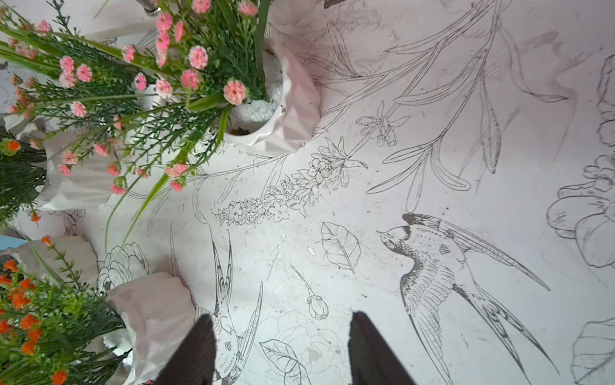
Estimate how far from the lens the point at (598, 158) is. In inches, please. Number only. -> 9.2
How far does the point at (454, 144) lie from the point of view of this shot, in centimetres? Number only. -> 25.8
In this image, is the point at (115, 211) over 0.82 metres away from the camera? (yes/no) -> no
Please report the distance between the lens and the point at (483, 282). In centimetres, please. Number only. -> 25.5
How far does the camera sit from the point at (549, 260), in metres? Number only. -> 0.243
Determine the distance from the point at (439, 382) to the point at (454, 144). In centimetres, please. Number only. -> 18.3
